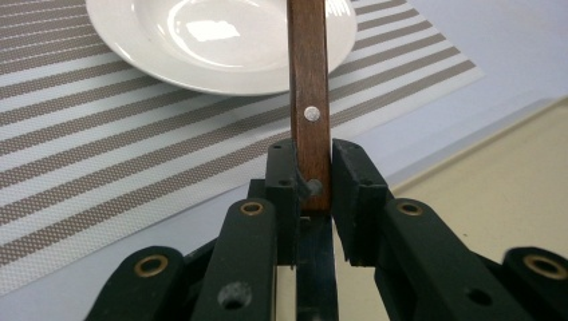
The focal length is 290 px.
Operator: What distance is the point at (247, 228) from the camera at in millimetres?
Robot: 65
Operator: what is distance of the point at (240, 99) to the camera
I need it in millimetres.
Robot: 230
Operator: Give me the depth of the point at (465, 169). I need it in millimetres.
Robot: 232
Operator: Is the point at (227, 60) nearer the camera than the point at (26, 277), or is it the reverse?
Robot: point at (26, 277)
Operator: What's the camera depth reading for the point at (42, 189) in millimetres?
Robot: 170
